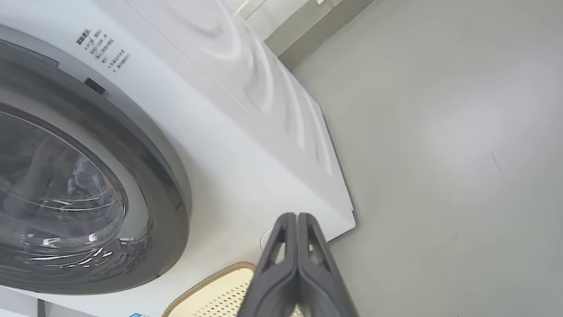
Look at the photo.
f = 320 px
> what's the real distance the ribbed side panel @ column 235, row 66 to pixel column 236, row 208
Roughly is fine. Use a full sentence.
The distance of the ribbed side panel @ column 235, row 66 from pixel column 236, row 208 is about 21 centimetres.
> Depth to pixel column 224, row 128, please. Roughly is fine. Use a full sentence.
In camera coordinates, pixel column 224, row 128 has a depth of 38 centimetres.
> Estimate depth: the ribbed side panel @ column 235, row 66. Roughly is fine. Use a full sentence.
Along the camera's viewing axis, the ribbed side panel @ column 235, row 66 is 48 centimetres out.
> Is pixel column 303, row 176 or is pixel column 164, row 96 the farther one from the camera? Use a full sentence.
Seen from the camera, of pixel column 303, row 176 and pixel column 164, row 96 the further one is pixel column 303, row 176.
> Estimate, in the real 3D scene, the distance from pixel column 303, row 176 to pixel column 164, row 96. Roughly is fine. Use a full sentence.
Pixel column 303, row 176 and pixel column 164, row 96 sit about 21 centimetres from each other.
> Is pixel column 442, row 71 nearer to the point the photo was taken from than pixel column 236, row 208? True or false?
false
